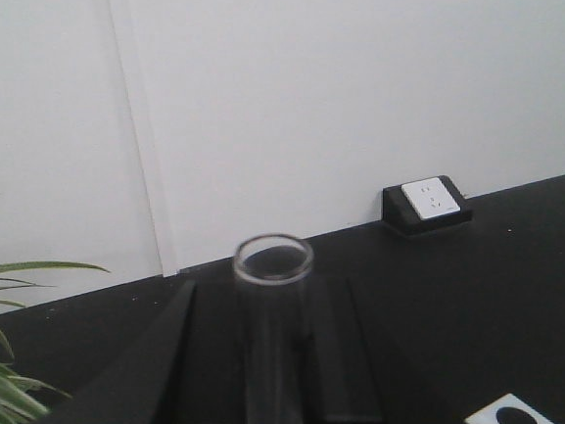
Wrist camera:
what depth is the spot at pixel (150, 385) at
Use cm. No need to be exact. Its depth is about 8 centimetres.
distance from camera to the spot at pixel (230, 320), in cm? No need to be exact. Roughly 10 centimetres.
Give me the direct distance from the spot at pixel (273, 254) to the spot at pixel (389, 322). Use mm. Roughly 613 millimetres.
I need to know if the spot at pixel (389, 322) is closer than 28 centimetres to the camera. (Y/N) N.
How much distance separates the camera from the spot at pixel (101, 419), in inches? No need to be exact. Around 3 inches.
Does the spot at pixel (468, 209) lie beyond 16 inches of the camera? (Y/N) Y.
